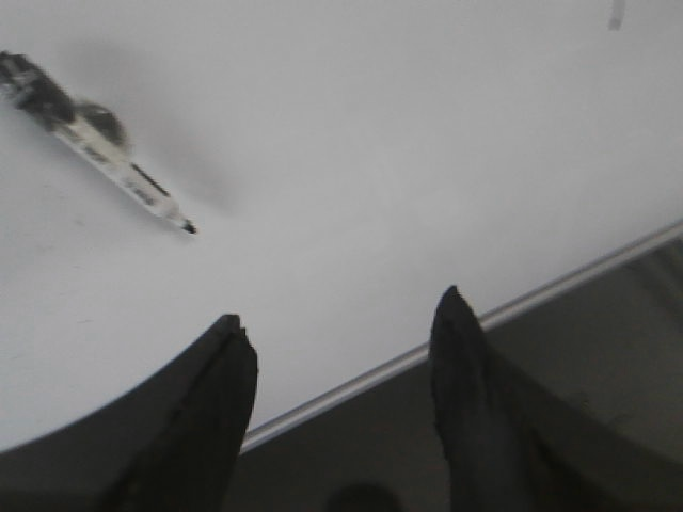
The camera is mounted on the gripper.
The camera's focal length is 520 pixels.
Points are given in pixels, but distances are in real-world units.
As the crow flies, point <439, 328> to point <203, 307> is 276 mm.
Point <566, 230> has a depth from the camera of 442 mm.
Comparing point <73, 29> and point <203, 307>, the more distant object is point <203, 307>.
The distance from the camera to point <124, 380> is 372 mm.
